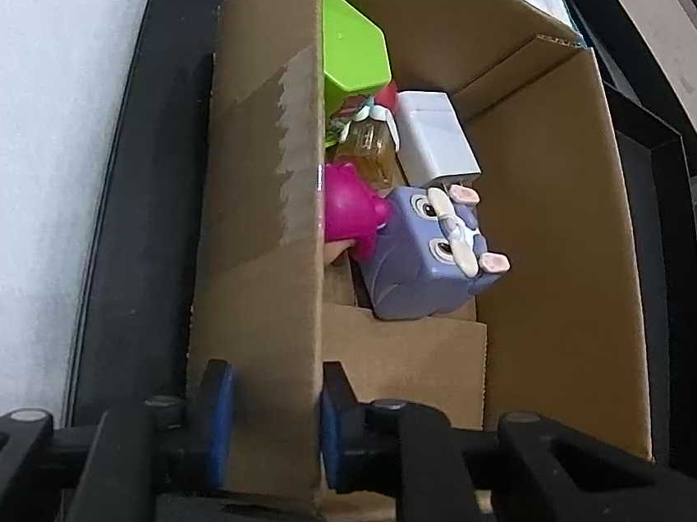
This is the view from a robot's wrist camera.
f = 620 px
<question>Which of the white charger or the purple cube toy sits with a smaller gap to the image's lower border?</question>
<answer>the purple cube toy</answer>
<question>Suppose a haze effect is added that grows stronger toward the bottom of the picture; which of the white charger or the purple cube toy looks hazier?</question>
<answer>the purple cube toy</answer>
